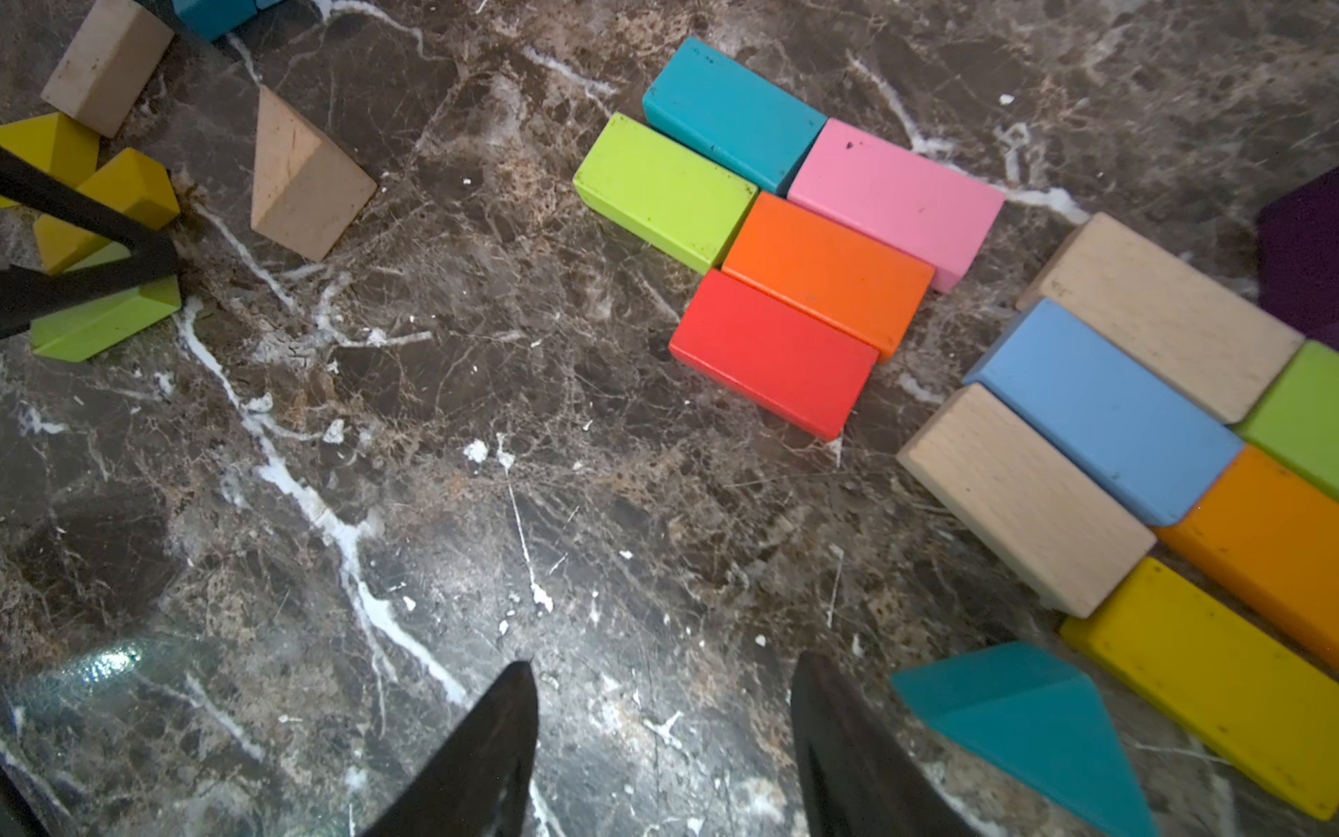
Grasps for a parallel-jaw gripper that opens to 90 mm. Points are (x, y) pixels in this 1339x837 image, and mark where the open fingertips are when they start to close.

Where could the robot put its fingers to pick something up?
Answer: [[303, 100], [386, 204]]

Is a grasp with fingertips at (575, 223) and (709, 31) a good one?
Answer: No

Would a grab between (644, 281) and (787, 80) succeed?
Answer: Yes

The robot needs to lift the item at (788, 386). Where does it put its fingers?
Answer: [[649, 285], [801, 90]]

